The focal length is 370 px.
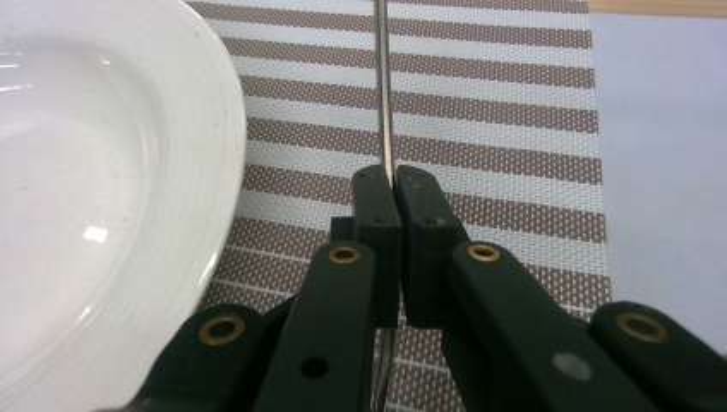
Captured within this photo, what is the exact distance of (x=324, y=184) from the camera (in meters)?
0.145

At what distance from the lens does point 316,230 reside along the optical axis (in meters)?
0.136

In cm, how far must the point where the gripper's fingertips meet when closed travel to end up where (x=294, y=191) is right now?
4.9

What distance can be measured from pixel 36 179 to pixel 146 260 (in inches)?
3.30

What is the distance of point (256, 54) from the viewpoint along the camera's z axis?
0.179 metres

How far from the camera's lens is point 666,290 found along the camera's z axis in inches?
4.63

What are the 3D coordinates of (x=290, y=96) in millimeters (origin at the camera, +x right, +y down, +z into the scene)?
(-32, -48, 165)

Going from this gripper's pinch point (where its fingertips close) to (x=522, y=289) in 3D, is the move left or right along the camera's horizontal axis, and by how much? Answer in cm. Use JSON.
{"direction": "right", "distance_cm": 1.8}

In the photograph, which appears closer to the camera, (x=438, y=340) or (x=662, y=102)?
(x=438, y=340)

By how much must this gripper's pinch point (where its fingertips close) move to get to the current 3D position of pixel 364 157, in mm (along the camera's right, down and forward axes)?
(-8, -26, 37)

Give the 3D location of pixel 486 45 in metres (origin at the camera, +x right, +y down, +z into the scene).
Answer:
(0.056, -0.073, 0.170)

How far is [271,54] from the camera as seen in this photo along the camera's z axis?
17.8 cm

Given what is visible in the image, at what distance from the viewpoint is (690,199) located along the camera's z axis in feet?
0.426

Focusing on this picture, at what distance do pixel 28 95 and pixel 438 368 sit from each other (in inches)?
7.75

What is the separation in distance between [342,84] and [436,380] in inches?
4.86

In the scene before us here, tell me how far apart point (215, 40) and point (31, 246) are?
0.329 feet

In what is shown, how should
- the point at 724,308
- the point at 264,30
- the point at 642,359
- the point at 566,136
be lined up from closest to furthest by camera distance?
the point at 642,359 → the point at 724,308 → the point at 566,136 → the point at 264,30

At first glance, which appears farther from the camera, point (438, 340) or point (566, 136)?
point (566, 136)

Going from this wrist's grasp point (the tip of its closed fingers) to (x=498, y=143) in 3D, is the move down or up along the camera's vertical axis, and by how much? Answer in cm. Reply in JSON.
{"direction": "up", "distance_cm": 3.1}

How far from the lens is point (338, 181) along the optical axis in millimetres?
145

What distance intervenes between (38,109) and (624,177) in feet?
0.779

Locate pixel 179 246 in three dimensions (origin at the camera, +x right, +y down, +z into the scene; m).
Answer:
(-0.051, 0.011, 0.103)

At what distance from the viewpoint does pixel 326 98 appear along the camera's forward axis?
0.163m

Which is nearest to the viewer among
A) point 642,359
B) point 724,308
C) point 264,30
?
point 642,359

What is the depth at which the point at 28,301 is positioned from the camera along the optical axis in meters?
0.125
